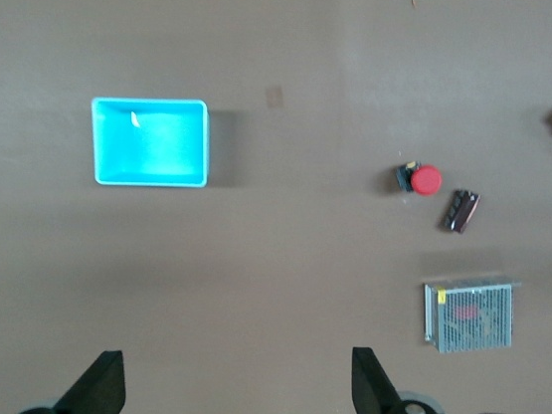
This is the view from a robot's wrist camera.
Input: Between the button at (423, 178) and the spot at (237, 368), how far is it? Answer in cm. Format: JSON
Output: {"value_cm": 40.3}
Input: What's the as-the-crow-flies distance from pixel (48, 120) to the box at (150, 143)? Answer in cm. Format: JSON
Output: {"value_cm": 15.1}
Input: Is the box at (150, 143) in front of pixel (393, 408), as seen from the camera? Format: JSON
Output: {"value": false}
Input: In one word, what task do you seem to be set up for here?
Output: Sorting
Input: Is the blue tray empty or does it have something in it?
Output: The blue tray is empty.
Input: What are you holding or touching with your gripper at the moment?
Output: The gripper isn't holding or touching anything.
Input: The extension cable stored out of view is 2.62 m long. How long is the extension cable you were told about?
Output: 2.62 m
